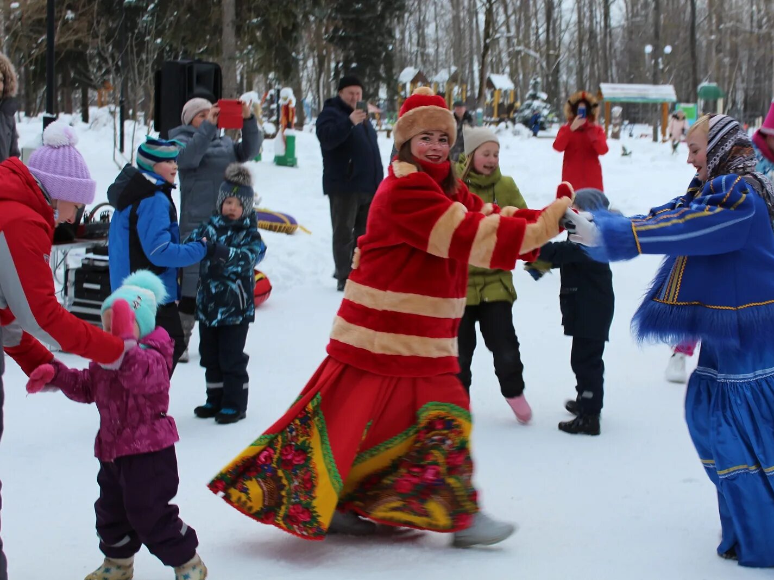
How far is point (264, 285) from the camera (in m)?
8.812
